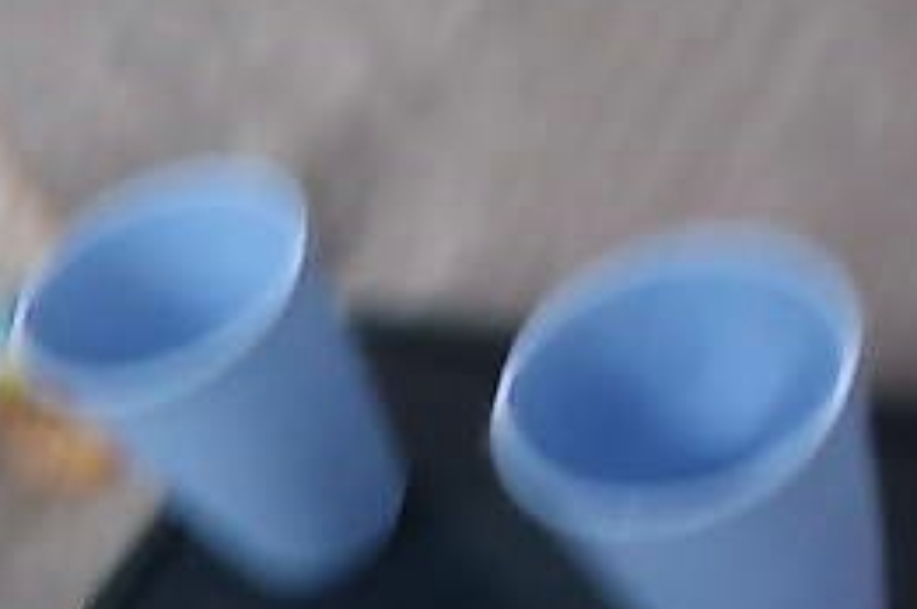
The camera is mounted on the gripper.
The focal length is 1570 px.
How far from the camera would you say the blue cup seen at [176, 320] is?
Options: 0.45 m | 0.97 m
0.45 m
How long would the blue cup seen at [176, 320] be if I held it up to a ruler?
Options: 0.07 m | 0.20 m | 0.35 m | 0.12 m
0.12 m
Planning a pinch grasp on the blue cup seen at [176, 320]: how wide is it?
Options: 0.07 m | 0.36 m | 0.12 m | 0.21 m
0.07 m
